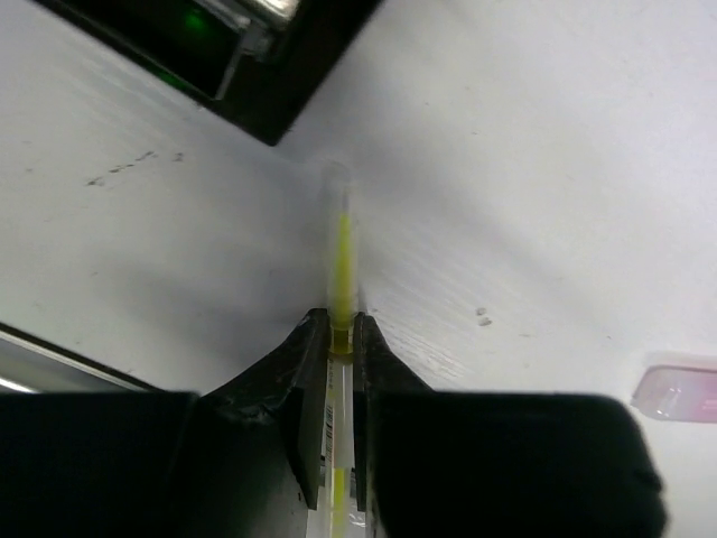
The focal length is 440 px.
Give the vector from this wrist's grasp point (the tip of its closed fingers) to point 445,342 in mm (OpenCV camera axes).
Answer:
(38, 9, 15)

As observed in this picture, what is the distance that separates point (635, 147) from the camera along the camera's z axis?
0.15 metres

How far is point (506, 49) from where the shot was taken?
12.7cm

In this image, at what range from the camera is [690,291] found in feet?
0.57

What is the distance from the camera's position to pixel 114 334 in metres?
0.14

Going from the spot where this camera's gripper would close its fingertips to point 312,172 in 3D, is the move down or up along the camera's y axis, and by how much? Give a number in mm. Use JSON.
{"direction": "up", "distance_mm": 47}

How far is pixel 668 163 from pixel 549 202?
0.04 m

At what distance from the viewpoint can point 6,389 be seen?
0.14 meters

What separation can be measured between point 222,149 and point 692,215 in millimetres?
167

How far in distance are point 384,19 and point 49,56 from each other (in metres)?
0.09

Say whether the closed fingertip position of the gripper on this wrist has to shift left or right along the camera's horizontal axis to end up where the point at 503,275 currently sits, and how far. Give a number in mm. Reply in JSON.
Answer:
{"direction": "right", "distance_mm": 58}

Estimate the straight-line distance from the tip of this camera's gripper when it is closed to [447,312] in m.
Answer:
0.04

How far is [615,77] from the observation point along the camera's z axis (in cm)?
13.5

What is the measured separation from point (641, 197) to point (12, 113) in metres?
0.19

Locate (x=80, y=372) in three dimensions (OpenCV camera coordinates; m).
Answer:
(-0.092, 0.033, 0.144)

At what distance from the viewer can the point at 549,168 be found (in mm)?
144

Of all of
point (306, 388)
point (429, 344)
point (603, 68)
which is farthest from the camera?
point (429, 344)

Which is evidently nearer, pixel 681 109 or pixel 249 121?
pixel 249 121

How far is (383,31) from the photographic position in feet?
0.39

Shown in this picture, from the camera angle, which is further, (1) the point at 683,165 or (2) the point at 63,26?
(1) the point at 683,165

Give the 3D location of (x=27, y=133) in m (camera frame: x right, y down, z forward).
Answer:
(-0.087, -0.037, 0.115)

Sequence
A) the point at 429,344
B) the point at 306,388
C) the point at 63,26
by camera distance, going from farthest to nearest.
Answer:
the point at 429,344 > the point at 63,26 > the point at 306,388

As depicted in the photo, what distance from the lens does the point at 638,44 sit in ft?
0.43

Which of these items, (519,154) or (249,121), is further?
(519,154)

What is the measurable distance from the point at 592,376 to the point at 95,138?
0.651ft

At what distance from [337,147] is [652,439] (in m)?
0.20

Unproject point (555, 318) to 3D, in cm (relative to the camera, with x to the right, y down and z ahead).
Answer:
(7.5, 1.8, 16.8)
